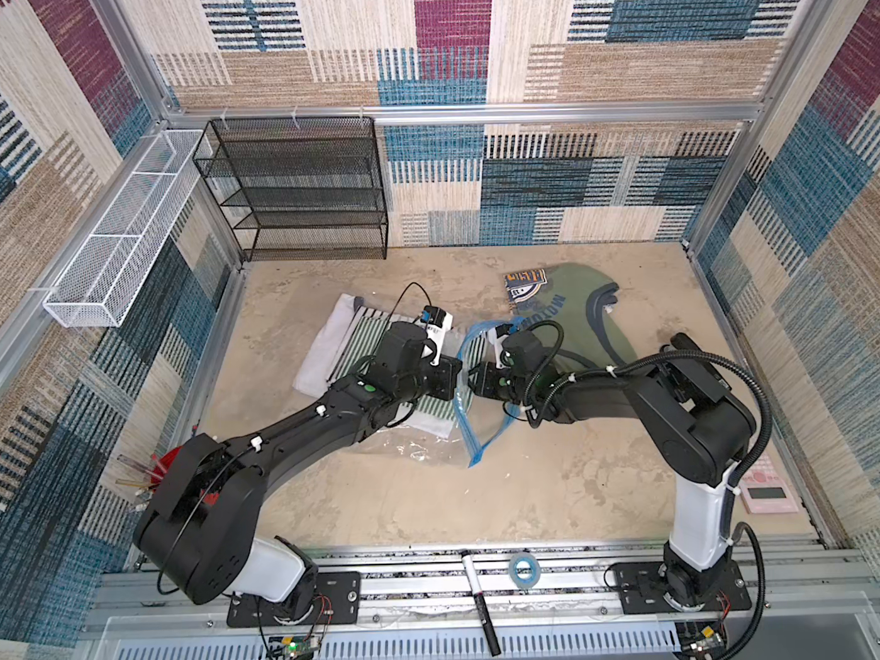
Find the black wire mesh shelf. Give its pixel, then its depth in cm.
(282, 184), 111.6 cm
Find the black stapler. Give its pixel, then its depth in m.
(680, 344), 0.984 m
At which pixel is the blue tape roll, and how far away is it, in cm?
(516, 560), 77.6 cm
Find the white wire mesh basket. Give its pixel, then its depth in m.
(104, 277), 0.725 m
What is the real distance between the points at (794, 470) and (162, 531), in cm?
105.6
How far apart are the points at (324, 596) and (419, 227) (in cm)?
80.8
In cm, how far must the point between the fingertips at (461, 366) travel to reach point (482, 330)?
8.0
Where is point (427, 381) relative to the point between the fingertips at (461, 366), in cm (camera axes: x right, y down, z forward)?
-5.6, 0.6, -11.9
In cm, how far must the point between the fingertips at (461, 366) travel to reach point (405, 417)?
14.6
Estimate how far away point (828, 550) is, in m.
0.835
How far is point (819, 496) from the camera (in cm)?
87.2
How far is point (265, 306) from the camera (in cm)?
113.1
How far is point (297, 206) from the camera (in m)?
1.160
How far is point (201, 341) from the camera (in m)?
1.107
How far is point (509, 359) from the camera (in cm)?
80.3
